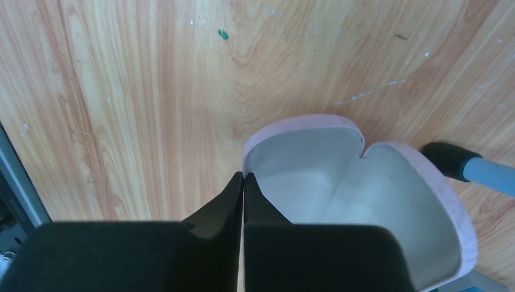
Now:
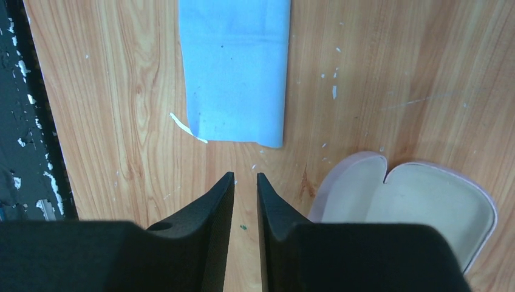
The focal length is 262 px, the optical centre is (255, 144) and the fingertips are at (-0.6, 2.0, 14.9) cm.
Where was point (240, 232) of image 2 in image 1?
[217, 44]
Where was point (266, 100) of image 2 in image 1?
out of view
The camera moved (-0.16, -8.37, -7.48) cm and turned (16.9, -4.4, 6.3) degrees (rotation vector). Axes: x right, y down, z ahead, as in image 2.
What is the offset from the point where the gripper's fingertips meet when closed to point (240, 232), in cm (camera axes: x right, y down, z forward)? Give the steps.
Match in image 1: (217, 44)
Lens distortion: small
Without the rotation = (217, 44) rotated by (-16.9, 4.4, -6.3) degrees = (233, 129)
Disparity in y = 129 − 232 = -103 px
Pixels from centre = 129 − 144 = -15 px
Depth = (focal length × move down − pixels from centre × move ahead) / disparity = (262 × (-8.37) − (-15) × (-7.48)) / (-103) = (-2192.94 − 112.2) / (-103) = -2305.14 / (-103) = 22.4 cm
Right of the camera = (x − centre x) × depth / focal length = (240 − 255) × 22.4 / 262 = -1.3 cm
Down from the camera = (y − centre y) × depth / focal length = (232 − 144) × 22.4 / 262 = 7.5 cm
From the fingertips = (right, down, depth) − fingertips = (-1.3, 7.5, 22.4) − (-0.6, 2.0, 14.9) = (-0.7, 5.5, 7.5) cm
Between the fingers? no
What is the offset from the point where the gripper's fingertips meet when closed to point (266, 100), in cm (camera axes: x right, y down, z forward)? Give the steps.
Match in image 1: out of view, so can't triangulate
Estimated depth ≈ 17.8 cm
Right of the camera = (x − centre x) × depth / focal length = (266 − 255) × 17.8 / 262 = 0.7 cm
Down from the camera = (y − centre y) × depth / focal length = (100 − 144) × 17.8 / 262 = -3.0 cm
From the fingertips = (right, down, depth) − fingertips = (0.7, -3.0, 17.8) − (-0.6, 2.0, 14.9) = (1.3, -5.0, 2.9) cm
Between the fingers? no
